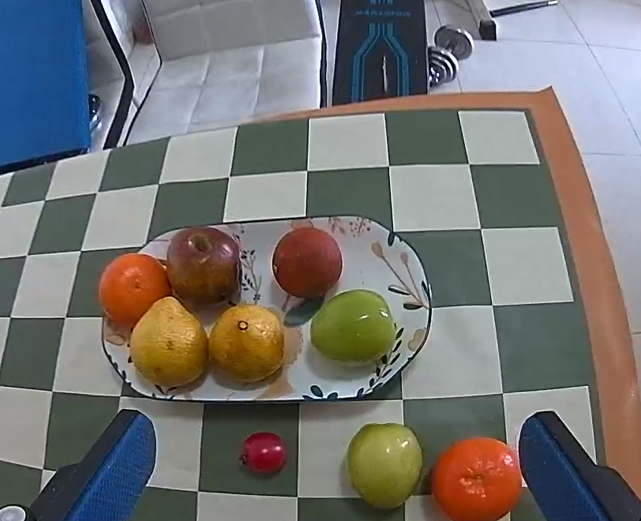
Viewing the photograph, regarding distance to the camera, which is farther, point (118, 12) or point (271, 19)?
point (118, 12)

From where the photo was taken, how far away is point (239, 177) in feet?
1.597

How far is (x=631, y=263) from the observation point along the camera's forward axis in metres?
1.147

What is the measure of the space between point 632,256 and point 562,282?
1.010 m

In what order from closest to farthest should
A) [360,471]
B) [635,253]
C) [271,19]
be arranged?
[360,471] → [271,19] → [635,253]

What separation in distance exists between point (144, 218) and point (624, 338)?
469 mm

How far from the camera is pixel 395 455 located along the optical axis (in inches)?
11.77

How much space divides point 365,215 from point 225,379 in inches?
7.60

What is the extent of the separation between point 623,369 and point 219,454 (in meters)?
0.338

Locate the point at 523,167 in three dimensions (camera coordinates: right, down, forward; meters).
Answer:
(0.201, -0.094, 0.450)

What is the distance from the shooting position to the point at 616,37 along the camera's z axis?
1.599 metres

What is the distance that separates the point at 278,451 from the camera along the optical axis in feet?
1.101

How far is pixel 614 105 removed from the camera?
55.94 inches

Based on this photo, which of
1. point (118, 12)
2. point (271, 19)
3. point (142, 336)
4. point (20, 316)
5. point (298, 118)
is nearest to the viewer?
point (142, 336)

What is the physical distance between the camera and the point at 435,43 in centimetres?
155.5

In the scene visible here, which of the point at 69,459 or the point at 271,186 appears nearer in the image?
the point at 69,459

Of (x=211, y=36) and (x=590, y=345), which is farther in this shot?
(x=211, y=36)

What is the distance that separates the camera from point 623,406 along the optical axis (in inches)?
12.93

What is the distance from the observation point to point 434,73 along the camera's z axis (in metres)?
1.447

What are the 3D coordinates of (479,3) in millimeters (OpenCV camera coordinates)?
(624, -1034, 1681)

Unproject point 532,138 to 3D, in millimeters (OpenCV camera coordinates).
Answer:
(221, -130, 467)

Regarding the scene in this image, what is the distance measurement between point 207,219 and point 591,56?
174.9 cm

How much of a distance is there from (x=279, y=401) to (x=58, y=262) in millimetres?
297
